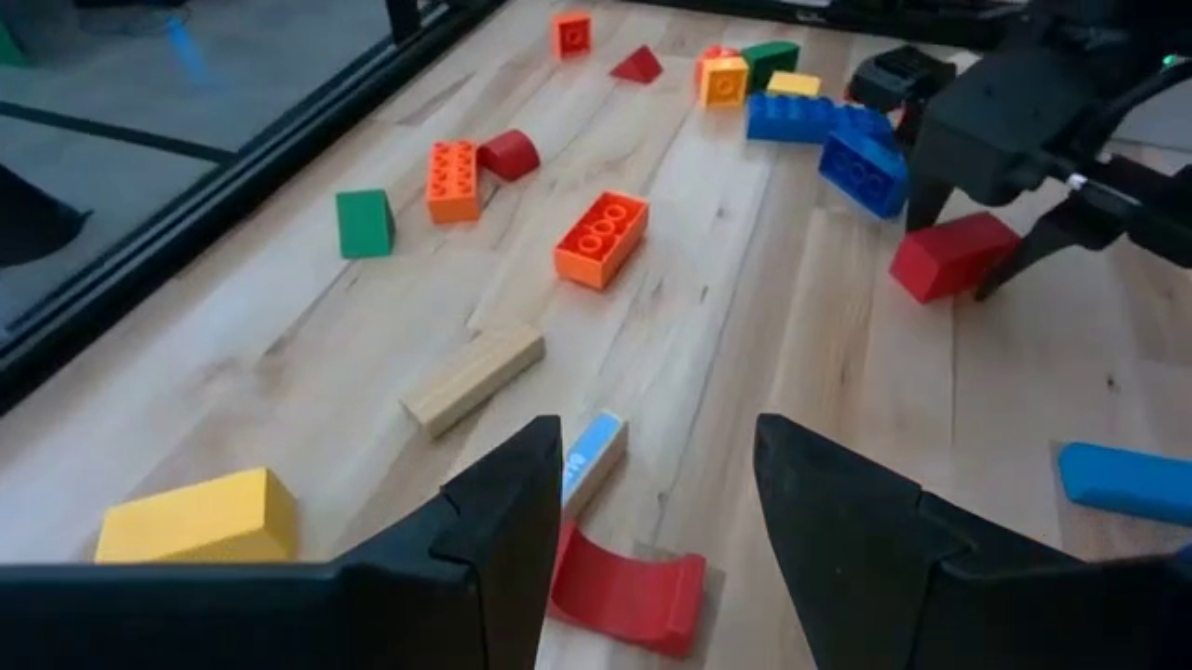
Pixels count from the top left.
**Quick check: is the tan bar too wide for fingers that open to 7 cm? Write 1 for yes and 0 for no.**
0

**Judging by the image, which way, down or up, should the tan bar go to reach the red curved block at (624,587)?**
Down

